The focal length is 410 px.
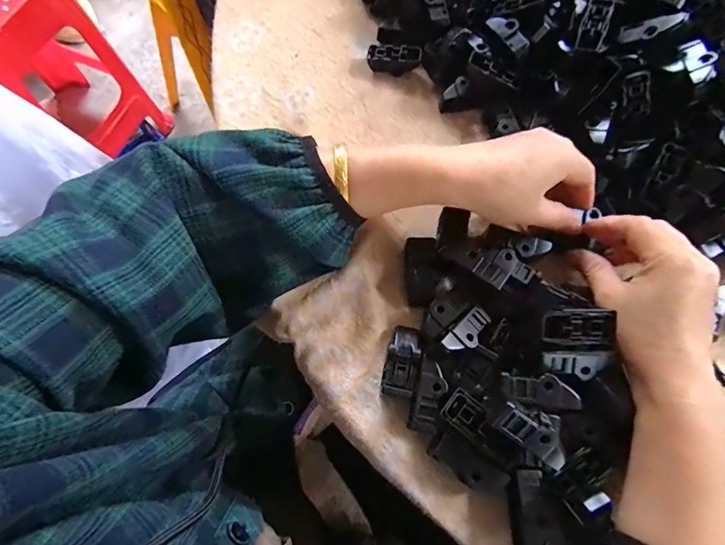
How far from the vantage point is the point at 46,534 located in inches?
6.51

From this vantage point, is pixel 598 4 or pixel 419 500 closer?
pixel 419 500

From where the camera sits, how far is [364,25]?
38.5 cm

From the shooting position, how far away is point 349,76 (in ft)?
1.197

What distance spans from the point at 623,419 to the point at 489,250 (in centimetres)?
13.5

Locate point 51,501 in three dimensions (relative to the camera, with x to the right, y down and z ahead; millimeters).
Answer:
(-129, 95, 171)

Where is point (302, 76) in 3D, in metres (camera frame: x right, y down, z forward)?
(-0.053, -0.172, 0.363)

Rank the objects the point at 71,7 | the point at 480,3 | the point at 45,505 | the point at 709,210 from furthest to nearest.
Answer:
the point at 71,7 → the point at 480,3 → the point at 709,210 → the point at 45,505

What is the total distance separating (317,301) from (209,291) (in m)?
0.075

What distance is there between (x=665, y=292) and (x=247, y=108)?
335 millimetres

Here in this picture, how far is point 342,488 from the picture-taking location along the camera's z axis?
1.409 ft

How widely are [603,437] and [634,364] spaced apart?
52 mm

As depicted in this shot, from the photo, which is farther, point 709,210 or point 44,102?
point 44,102

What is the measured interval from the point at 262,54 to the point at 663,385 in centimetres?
39.5

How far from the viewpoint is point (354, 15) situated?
1.277ft

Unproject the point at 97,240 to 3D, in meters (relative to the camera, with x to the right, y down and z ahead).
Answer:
(-0.145, -0.018, 0.226)

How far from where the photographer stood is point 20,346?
182 mm

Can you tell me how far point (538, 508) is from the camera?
0.248 m

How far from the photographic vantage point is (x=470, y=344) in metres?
0.266

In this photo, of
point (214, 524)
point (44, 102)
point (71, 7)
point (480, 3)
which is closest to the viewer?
point (214, 524)

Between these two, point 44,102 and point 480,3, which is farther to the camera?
point 44,102

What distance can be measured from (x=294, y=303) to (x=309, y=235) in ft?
0.207

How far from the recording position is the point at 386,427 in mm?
274
